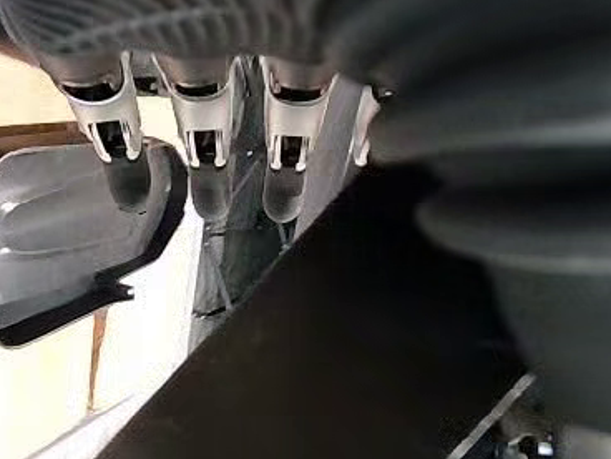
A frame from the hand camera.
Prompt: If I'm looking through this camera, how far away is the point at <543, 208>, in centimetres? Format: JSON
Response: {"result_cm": 6.1}

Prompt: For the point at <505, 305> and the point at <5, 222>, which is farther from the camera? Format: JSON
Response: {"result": "point at <5, 222>"}

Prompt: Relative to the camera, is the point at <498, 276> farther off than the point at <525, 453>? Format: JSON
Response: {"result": false}

